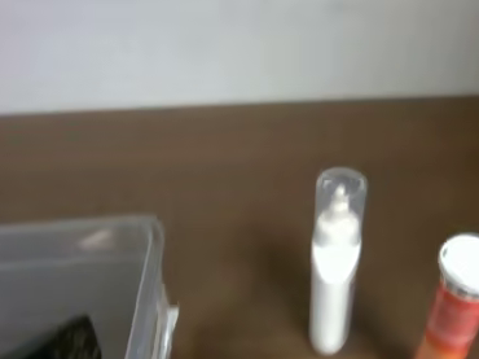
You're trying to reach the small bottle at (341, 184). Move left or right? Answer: right
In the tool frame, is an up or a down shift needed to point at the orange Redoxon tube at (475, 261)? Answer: down
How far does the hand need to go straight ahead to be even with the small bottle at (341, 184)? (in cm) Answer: 15.7 cm
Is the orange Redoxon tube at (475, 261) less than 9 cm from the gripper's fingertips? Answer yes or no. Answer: no
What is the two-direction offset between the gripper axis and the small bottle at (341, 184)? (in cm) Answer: right by 2.5 cm, down by 3.4 cm
